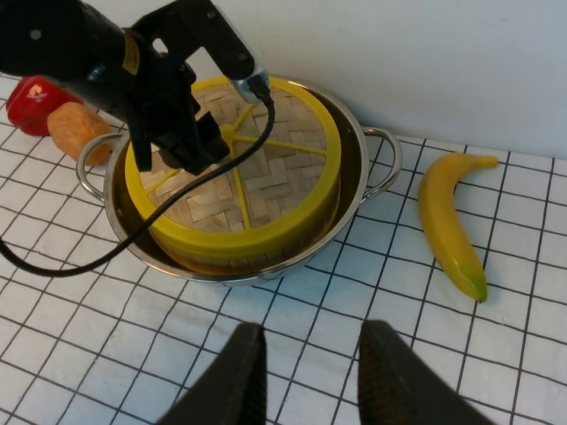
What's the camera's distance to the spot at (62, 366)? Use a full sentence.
The estimated depth of the spot at (62, 366) from the camera is 53.5 cm.
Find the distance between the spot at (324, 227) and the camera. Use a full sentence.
The z-distance from the camera to the spot at (324, 227) is 52.7 cm.
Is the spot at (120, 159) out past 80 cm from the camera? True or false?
False.
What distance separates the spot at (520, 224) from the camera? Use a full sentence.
From where the picture was taken, the spot at (520, 224) is about 56.6 cm away.
